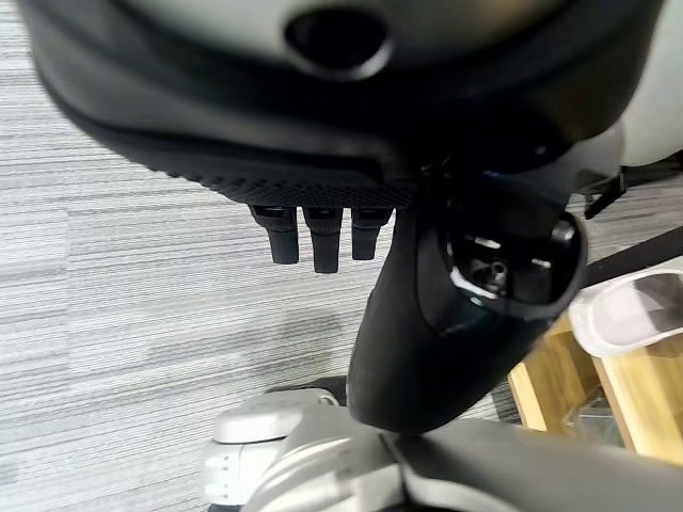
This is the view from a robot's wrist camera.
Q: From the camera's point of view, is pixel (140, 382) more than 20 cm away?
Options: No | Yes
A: Yes
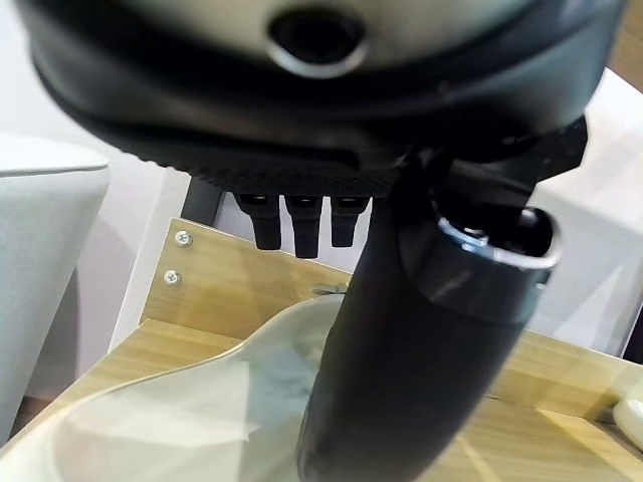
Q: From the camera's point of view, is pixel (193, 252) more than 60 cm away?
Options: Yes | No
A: No
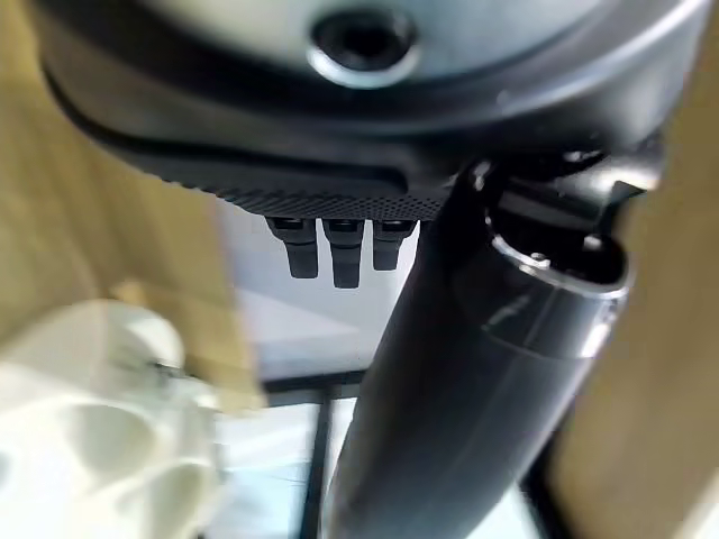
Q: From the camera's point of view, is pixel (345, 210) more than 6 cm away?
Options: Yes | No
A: Yes
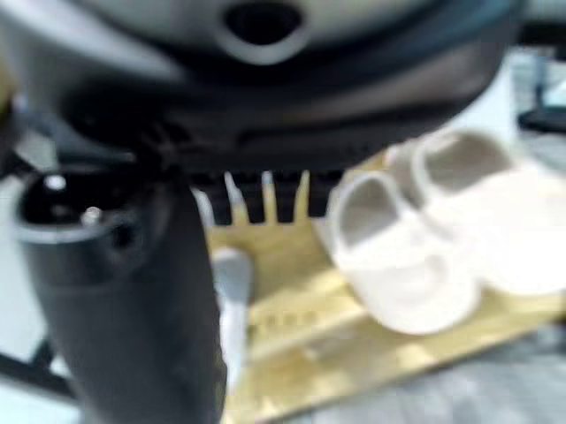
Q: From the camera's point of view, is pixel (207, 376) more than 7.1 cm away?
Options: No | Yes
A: Yes
